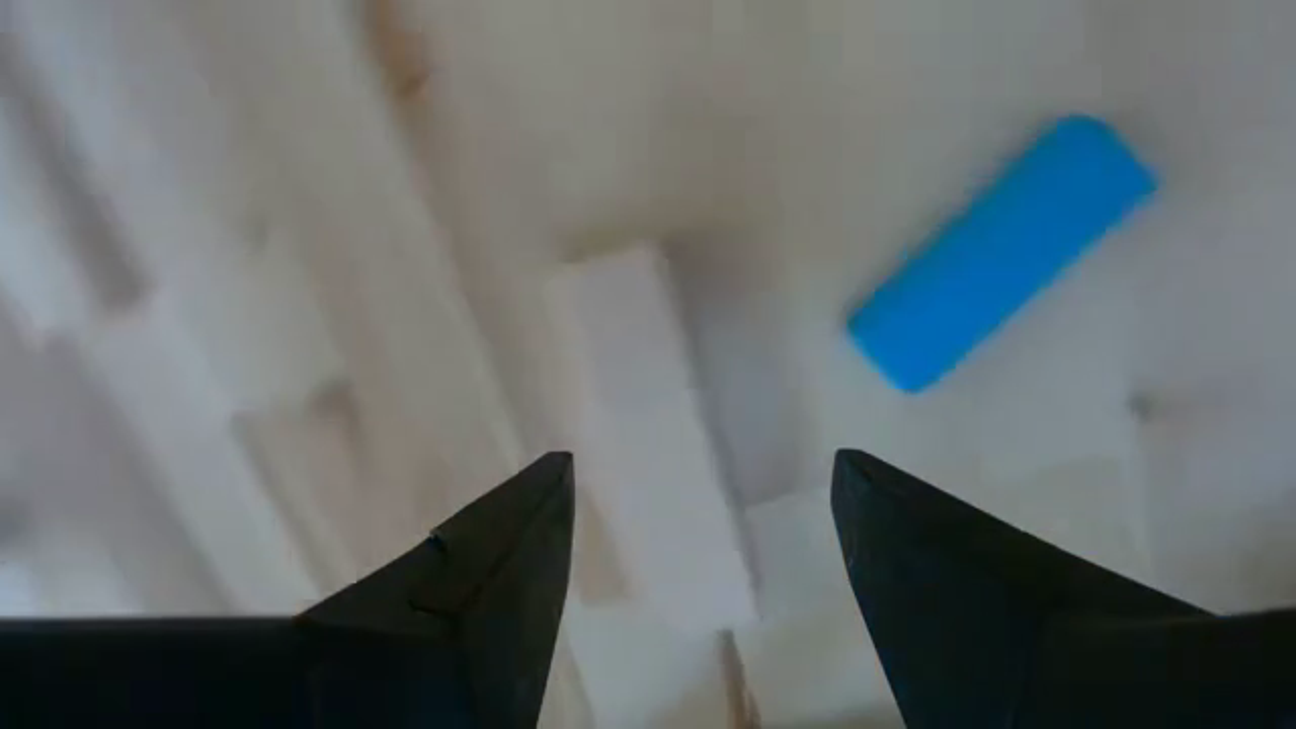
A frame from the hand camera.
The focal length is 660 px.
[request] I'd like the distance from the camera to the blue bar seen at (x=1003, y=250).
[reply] Approx. 16.4 cm.
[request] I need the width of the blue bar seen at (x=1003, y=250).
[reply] Approx. 2.8 cm.
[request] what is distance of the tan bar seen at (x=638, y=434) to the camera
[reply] Approx. 20.0 cm.
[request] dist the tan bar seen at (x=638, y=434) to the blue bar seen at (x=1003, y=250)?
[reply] Approx. 11.1 cm.
